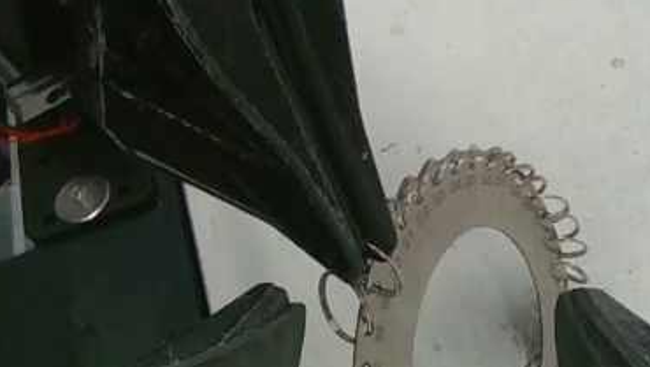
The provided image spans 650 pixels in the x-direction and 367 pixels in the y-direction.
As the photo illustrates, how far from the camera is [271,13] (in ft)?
0.583

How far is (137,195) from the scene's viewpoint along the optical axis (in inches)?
16.37

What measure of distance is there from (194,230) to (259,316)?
0.929 feet

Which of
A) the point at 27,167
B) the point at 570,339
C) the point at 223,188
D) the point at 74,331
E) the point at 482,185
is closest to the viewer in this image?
the point at 570,339

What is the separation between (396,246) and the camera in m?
0.206

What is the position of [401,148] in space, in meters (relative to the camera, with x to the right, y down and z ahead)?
(0.041, -0.018, 0.399)

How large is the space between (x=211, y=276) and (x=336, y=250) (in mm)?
197

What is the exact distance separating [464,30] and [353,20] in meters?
0.068

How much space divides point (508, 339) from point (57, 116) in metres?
0.281

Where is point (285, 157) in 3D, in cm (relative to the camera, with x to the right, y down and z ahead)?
(-0.8, -0.6, 18.2)

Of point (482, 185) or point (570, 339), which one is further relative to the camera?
point (482, 185)

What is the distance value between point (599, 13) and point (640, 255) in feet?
0.508

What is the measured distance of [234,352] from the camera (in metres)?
0.107

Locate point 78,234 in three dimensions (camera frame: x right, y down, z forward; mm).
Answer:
(-126, 27, 418)

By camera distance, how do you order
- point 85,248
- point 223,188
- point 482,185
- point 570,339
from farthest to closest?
point 85,248 > point 482,185 > point 223,188 > point 570,339

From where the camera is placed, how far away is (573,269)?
1.099 ft

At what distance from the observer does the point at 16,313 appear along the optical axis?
40.1 centimetres

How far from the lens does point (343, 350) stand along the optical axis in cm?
34.7

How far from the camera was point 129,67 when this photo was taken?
193 mm

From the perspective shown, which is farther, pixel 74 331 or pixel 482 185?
pixel 74 331

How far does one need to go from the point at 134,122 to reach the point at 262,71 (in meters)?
0.049

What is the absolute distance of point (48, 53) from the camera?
0.200m

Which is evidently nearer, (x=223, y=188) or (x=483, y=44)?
(x=223, y=188)
